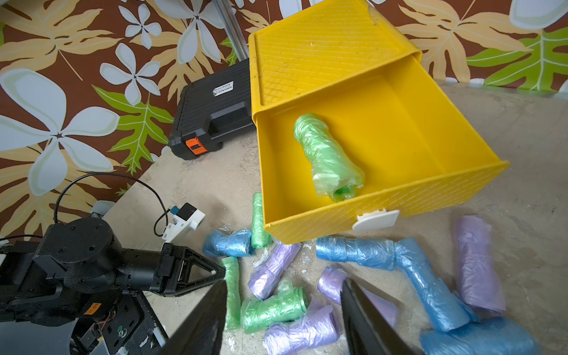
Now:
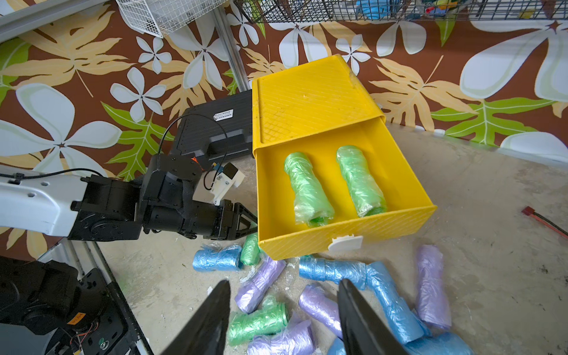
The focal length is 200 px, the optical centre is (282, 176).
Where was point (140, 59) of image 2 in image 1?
[127, 33]
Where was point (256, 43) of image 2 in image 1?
[252, 1]
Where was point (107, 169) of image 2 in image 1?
[111, 158]
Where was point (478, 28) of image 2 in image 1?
out of view
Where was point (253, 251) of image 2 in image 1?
[263, 232]
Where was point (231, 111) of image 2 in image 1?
[231, 83]
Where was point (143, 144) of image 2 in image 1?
[143, 129]
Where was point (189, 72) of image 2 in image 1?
[183, 45]
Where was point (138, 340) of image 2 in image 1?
[155, 327]
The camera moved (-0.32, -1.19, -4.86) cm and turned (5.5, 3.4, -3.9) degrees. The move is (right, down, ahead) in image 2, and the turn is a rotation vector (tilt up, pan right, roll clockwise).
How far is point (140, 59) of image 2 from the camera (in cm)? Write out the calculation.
Same point in image 1: (127, 33)
Lens distortion: small, but non-square pixels can throw off triangulation
Estimated depth ≈ 58.7 cm
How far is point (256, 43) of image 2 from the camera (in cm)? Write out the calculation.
Same point in image 1: (252, 1)
Lens distortion: small, but non-square pixels can throw off triangulation
Estimated depth ≈ 71.0 cm
